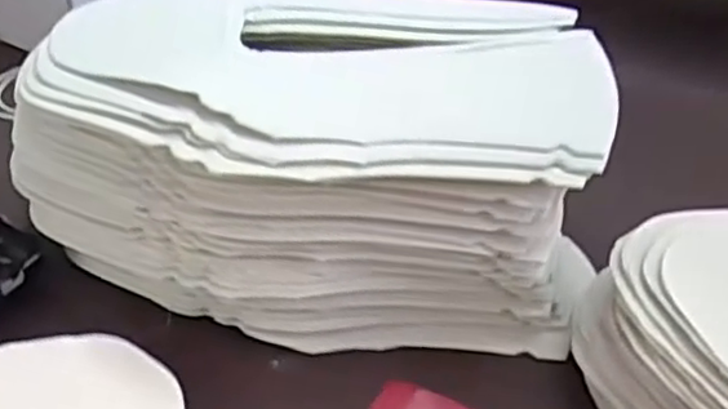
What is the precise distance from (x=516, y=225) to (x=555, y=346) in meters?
0.080

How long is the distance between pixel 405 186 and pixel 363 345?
9.6 centimetres

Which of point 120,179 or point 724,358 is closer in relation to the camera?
point 724,358

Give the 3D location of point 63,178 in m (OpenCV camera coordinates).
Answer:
(-0.155, -0.013, 0.413)

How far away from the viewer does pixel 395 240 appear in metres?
0.393

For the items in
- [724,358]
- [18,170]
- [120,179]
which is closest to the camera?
[724,358]

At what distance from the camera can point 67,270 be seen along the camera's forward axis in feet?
1.443

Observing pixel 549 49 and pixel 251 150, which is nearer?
pixel 251 150

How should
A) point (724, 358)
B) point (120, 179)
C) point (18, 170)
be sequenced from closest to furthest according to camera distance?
point (724, 358), point (120, 179), point (18, 170)

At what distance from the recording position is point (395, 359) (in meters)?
0.431

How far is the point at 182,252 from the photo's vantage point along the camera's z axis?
39.7 cm

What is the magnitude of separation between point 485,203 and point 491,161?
0.020 meters

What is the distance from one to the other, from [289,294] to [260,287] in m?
0.015

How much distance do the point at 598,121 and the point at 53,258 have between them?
0.292 metres

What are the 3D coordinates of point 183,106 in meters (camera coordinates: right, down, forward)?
(-0.080, -0.044, 0.363)

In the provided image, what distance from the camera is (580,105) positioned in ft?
1.281

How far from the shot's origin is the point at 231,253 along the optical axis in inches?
15.05

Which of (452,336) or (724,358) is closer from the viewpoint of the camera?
(724,358)

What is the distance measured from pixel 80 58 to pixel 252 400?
0.191 m

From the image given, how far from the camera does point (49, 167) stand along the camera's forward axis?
0.420m

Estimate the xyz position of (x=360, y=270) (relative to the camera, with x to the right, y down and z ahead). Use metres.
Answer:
(-0.002, 0.032, 0.399)

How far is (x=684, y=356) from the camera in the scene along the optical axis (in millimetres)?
360

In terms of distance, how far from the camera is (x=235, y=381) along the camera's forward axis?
400mm
